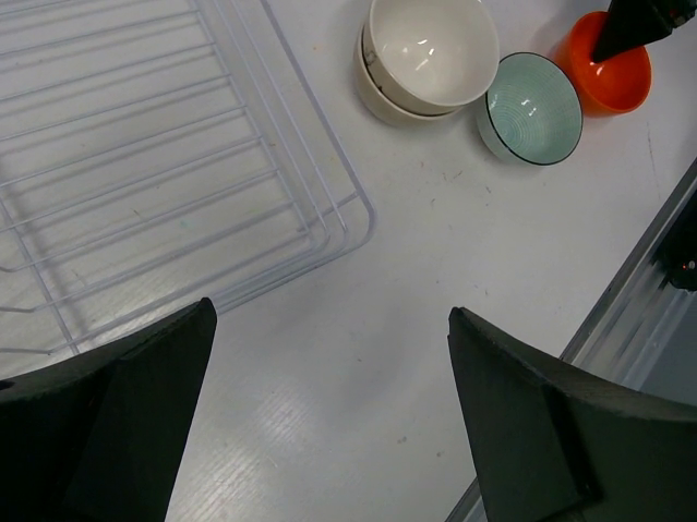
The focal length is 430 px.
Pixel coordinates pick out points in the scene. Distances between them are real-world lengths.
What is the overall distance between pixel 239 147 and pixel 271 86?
6.7 cm

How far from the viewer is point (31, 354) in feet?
1.007

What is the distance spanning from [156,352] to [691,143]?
694 millimetres

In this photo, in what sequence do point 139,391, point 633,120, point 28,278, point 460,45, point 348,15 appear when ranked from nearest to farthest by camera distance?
point 139,391 < point 28,278 < point 460,45 < point 348,15 < point 633,120

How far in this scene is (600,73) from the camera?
1.590 ft

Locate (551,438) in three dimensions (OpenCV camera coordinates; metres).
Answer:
(0.036, 0.031, 0.074)

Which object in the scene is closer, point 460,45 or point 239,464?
point 239,464

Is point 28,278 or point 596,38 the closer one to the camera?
point 28,278

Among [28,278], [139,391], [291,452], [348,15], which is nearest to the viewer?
[139,391]

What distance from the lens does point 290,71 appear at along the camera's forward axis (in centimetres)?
39.6

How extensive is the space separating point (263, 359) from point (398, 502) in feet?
0.589

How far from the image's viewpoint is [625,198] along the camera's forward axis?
508 millimetres

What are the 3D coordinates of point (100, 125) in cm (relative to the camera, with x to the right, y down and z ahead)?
(-19.9, -10.9, 34.1)

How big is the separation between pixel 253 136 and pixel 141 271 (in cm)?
14.9

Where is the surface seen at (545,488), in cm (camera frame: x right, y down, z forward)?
(3.6, 4.1, 7.6)

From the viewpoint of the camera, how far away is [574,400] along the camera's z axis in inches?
2.77

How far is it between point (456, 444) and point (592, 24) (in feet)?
1.516

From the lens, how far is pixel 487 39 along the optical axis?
365 millimetres

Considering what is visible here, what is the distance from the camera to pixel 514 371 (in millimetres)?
91

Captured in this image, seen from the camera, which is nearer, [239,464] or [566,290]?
[239,464]

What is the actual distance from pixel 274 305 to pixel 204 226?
89 mm

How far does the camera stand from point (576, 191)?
19.11 inches

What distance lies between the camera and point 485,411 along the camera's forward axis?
0.109m
